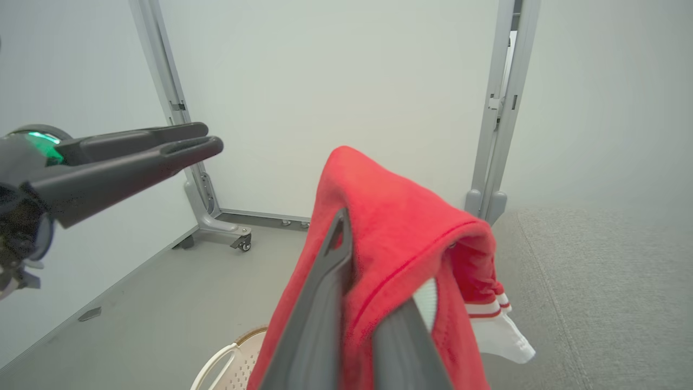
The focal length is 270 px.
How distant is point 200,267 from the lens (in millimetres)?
904

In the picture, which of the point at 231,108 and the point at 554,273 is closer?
the point at 554,273

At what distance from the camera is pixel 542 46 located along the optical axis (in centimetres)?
58.9

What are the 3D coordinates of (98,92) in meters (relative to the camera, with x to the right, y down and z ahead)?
(-0.621, -0.256, 0.645)

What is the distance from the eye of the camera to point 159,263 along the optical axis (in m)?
0.936

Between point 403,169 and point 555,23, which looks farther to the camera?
point 403,169

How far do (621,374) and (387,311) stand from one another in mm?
307

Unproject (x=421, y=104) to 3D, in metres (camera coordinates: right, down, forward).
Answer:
(0.209, -0.243, 0.720)

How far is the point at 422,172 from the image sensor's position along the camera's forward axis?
0.800m

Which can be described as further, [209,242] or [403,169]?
[209,242]

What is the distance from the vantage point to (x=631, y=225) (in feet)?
1.225

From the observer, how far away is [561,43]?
57.6 centimetres

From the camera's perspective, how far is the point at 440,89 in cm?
69.1

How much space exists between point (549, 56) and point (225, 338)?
1029 millimetres

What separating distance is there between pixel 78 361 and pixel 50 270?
237 mm

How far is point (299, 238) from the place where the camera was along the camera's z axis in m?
1.017

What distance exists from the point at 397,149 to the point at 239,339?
24.20 inches

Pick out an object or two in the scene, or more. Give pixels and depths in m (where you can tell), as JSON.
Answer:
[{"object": "white panel", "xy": [346, 94], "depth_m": 0.763}, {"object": "garment", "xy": [400, 238]}]
